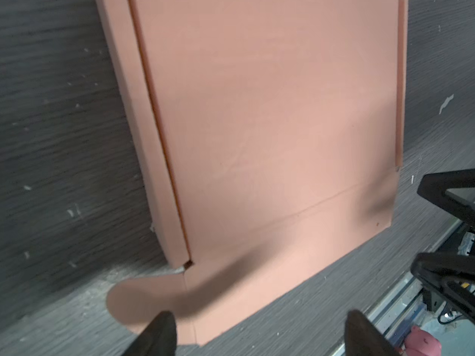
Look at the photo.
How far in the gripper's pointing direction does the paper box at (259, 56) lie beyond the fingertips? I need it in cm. 4.8 cm
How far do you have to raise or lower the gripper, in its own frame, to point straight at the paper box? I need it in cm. 8.4 cm up
